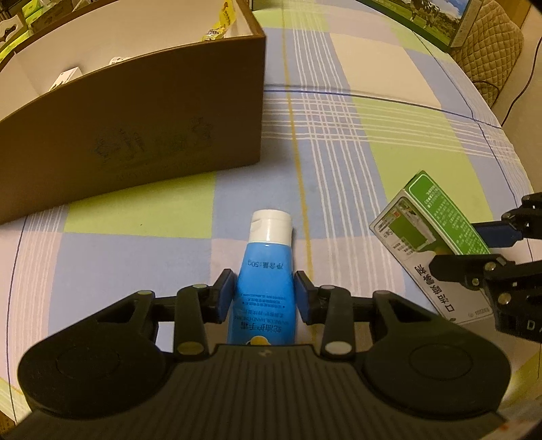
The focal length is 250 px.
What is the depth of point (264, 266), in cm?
14.7
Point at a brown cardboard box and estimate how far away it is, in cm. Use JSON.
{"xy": [178, 109], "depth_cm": 13.8}
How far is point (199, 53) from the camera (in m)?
0.107
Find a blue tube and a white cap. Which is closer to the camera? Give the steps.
Blue tube: at (262, 316), depth: about 13.2 cm
White cap: at (271, 225), depth: about 16.1 cm
Comparison: 13.2 < 16.1
Answer: blue tube
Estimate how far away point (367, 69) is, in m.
0.285
